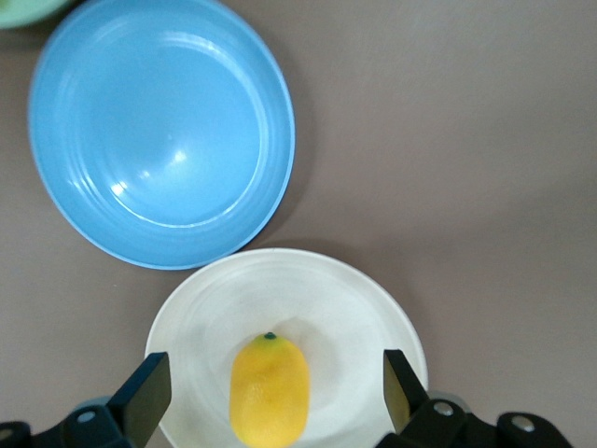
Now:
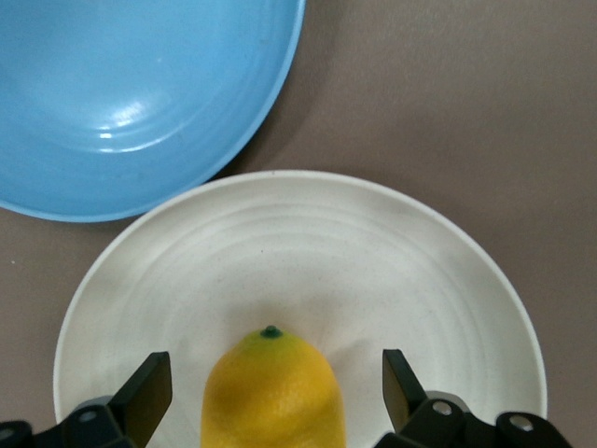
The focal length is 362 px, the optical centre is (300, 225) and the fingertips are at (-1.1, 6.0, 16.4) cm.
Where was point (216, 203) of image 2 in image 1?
[241, 261]
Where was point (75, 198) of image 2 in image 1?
[158, 255]
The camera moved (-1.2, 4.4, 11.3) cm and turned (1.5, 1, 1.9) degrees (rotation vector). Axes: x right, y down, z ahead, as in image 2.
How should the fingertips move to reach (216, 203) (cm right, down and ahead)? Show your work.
Same point in image 1: (241, 261)
Lens distortion: small
With the camera's turn undone = (241, 261) rotated by (-1.5, -1, -1.9) degrees = (236, 273)
Parallax in y = 273 - 203 = 70 px
Pixels from centre = 273 - 225 = 48 px
Depth = (focal length · move down - pixels from centre · move ahead) / parallax = (362 · 4.4 - 48 · 11.3) / 70 = (1592.8 - 542.4) / 70 = 1050.4 / 70 = 15.0 cm
Right of the camera = (x - centre x) · depth / focal length = (216 - 300) · 15.0 / 362 = -3.5 cm
Down from the camera = (y - centre y) · depth / focal length = (203 - 225) · 15.0 / 362 = -0.9 cm
From the fingertips = (right, down, depth) - fingertips = (-3.5, -0.9, 15.0) - (-1.1, 6.0, 16.4) = (-2.4, -6.9, -1.4) cm
Would the fingertips close on that exact spot? no
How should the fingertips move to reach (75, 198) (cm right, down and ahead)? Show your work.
Same point in image 1: (158, 255)
Lens distortion: small
With the camera's turn undone = (158, 255) rotated by (-1.5, -1, -1.9) degrees = (152, 270)
Parallax in x = 152 - 75 = 77 px
Pixels from centre = 152 - 300 = -148 px
Depth = (focal length · move right - pixels from centre · move ahead) / parallax = (362 · (-1.2) - (-148) · 11.3) / 77 = (-434.4 - (-1672.4)) / 77 = 1238 / 77 = 16.1 cm
Right of the camera ≈ -10.2 cm
Down from the camera ≈ -1.2 cm
From the fingertips = (right, down, depth) - fingertips = (-10.2, -1.2, 16.1) - (-1.1, 6.0, 16.4) = (-9.1, -7.2, -0.3) cm
Would the fingertips close on that exact spot? no
